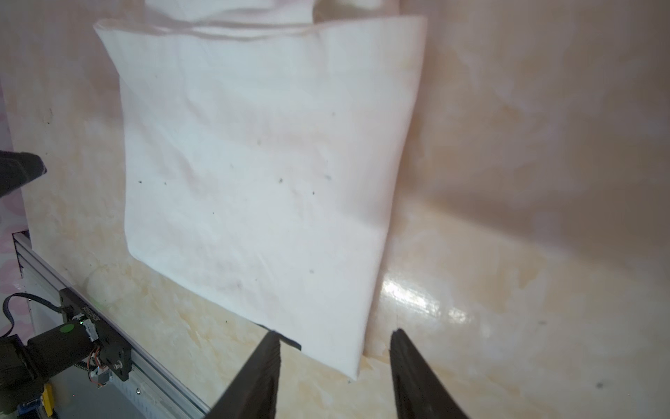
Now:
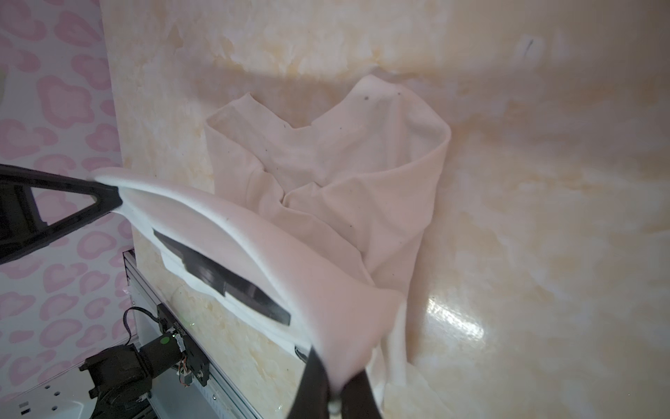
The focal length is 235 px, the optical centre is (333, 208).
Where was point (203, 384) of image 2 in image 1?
[123, 379]
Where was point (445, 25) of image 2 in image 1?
out of view
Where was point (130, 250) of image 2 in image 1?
[23, 231]
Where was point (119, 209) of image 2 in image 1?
moved
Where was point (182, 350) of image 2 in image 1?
[94, 339]
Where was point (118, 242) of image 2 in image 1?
[4, 220]
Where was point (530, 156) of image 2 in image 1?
out of view
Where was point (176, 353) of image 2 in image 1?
[83, 343]
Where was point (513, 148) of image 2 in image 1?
out of view
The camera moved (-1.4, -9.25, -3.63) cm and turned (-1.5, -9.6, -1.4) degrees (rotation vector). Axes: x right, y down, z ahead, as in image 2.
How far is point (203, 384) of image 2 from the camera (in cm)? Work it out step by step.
Match in image 1: (123, 379)
Lens distortion: small, but non-square pixels can throw off triangulation
Depth ≈ 47.0 cm
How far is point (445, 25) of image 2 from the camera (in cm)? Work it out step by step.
Match in image 1: out of view, so can't triangulate
Depth ≈ 13.9 cm
